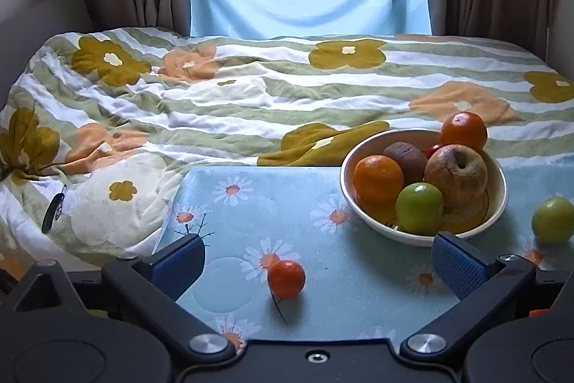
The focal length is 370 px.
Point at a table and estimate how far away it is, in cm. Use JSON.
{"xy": [373, 296], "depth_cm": 33.4}
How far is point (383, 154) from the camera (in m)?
0.46
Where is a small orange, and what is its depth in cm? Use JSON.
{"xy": [286, 278], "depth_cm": 32.9}
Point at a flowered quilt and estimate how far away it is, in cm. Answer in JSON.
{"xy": [274, 97], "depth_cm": 107.3}
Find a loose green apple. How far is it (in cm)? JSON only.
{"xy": [554, 220], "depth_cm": 33.4}
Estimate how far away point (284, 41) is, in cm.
135.5
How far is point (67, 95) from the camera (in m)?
1.00
